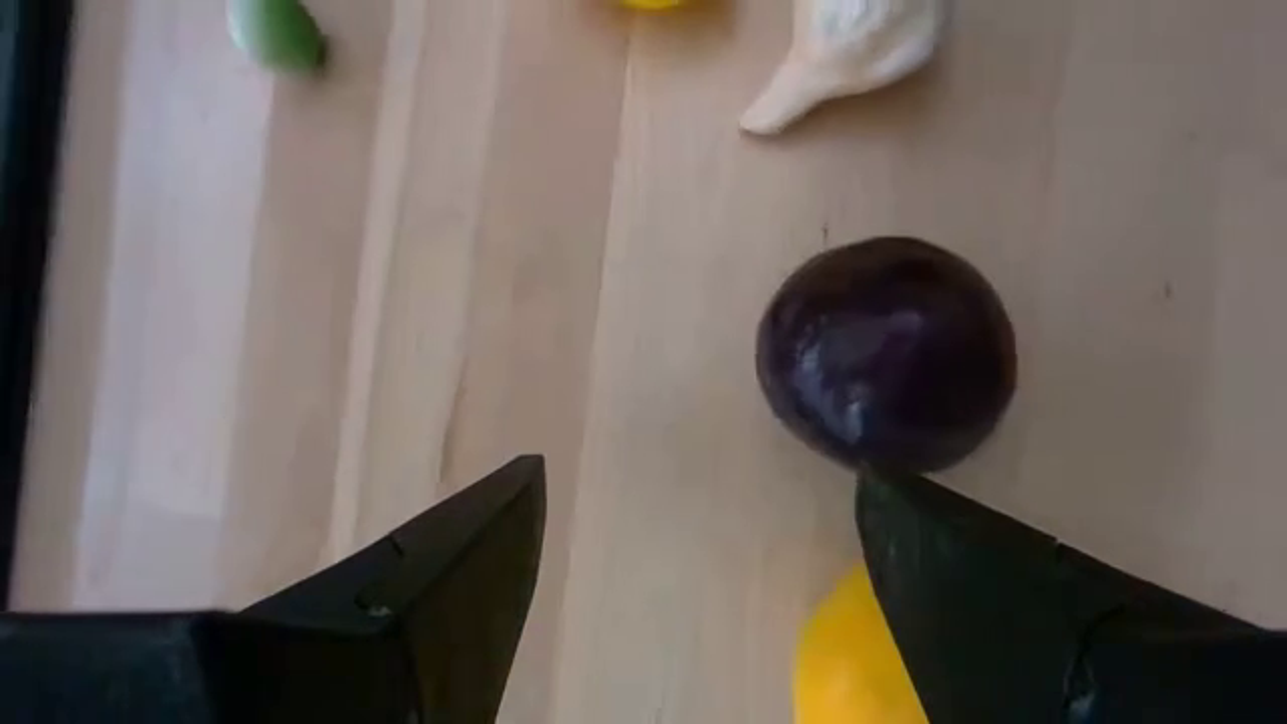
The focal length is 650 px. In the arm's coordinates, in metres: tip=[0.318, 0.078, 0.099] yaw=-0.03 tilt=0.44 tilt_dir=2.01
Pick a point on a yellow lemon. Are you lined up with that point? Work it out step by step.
Yellow lemon: at (855, 690)
Spot straight below the gripper: (751, 440)
Offset right in the picture ≈ 0.029 m
Offset up in the picture ≈ -0.062 m
Picture right, in the arm's axes = (cos(yaw), sin(yaw)) = (cos(-0.03), sin(-0.03)) = (1.000, -0.030)
Picture up, in the arm's axes = (-sin(yaw), cos(yaw)) = (0.030, 1.000)
Move = offset right × picture right + offset up × picture up = 0.029 × (1.000, -0.030) + (-0.062) × (0.030, 1.000) = (0.027, -0.063) m
Goal = tip + move = (0.318, 0.078) + (0.027, -0.063) = (0.345, 0.015) m
Length of the move = √(0.027² + (-0.063)²) = 0.069 m
Lined up (within 0.02 m)? 0.069 ≥ 0.02, so no
